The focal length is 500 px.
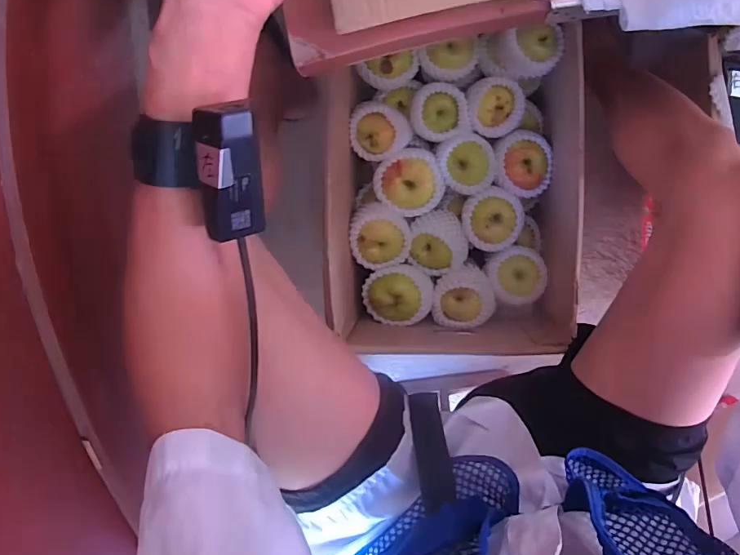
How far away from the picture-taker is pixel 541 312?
612 millimetres

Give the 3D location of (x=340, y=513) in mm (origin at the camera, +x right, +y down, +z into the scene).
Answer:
(-36, 213, 422)

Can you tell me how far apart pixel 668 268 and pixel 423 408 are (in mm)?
278

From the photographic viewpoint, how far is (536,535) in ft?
0.807

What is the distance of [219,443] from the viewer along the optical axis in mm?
295

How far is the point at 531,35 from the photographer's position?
492 mm

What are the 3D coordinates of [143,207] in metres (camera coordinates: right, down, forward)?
(-0.131, -0.037, 0.263)

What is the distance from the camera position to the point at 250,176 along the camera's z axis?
9.34 inches

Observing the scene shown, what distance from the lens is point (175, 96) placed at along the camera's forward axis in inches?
9.30

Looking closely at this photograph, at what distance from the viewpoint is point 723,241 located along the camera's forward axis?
310 millimetres

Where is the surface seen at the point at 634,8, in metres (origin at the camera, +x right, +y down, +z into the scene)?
(0.187, -0.202, 0.293)

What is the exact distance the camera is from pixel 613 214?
0.721 m

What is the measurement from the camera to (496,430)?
45.7 cm
